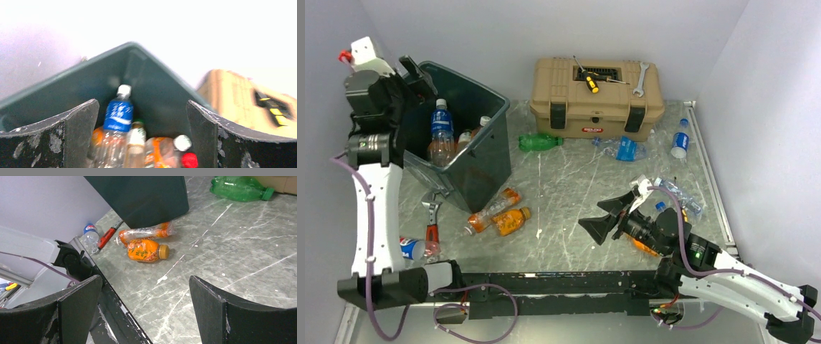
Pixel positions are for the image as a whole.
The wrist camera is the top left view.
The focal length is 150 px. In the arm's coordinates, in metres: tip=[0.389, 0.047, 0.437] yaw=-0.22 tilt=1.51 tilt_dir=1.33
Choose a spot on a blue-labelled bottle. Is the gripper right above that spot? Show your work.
Blue-labelled bottle: at (118, 115)
Where the gripper would land: (114, 152)
Gap right in the picture ≈ -0.005 m, ignoring height (the point only appears right of the landing spot because of the viewpoint)
Gap up in the picture ≈ 0.074 m
Picture right, in the arm's axes = (cos(yaw), sin(yaw)) = (cos(-0.22), sin(-0.22)) = (0.976, -0.218)
Picture up, in the arm's axes = (-sin(yaw), cos(yaw)) = (0.218, 0.976)
Move = gap right × picture right + gap up × picture up = -0.005 × (0.976, -0.218) + 0.074 × (0.218, 0.976) = (0.011, 0.073) m
Goal = tip + move = (0.389, 0.047) + (0.011, 0.073) = (0.400, 0.120) m
Length of the move = √(0.011² + 0.073²) = 0.074 m
Lined up (within 0.02 m)? 0.074 ≥ 0.02, so no
